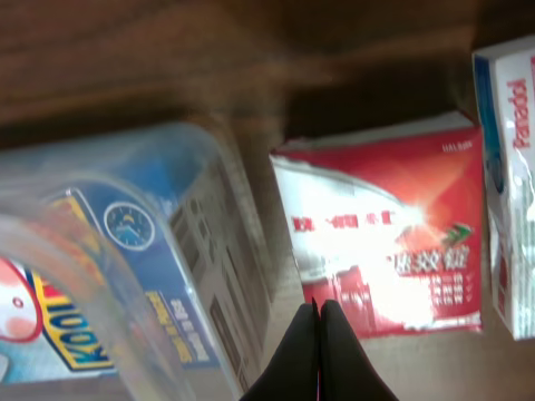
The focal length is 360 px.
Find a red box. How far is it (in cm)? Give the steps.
Pixel: (382, 228)
Edge pixels: (294, 252), (479, 219)
Size in pixels = √((479 - 294)² + (252 - 219)²) = 188 px
Real size ≈ 6.7 cm
Depth = focal length · real size / size in pixels = 360 · 6.7 / 188 = 12.8 cm
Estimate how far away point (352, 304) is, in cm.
14.4
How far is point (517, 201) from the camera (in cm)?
12.7
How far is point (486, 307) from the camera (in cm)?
18.3
